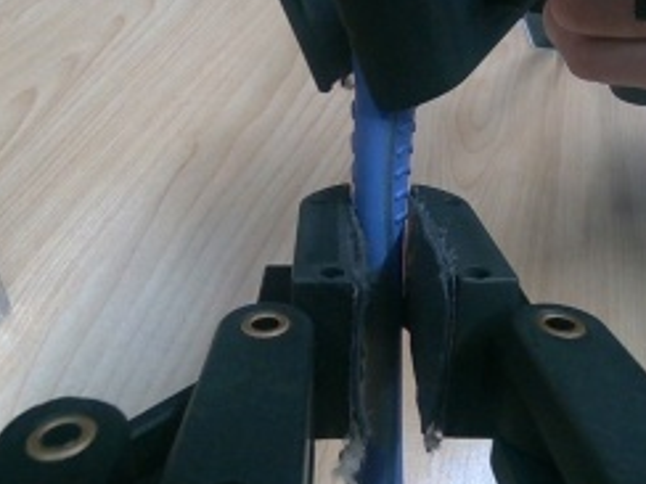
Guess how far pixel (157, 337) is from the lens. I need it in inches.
8.4 inches
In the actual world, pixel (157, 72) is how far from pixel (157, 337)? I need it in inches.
6.6 inches
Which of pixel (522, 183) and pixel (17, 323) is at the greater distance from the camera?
pixel (522, 183)
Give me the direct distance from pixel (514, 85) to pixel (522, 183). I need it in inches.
3.5 inches
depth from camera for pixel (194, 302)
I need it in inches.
8.8 inches
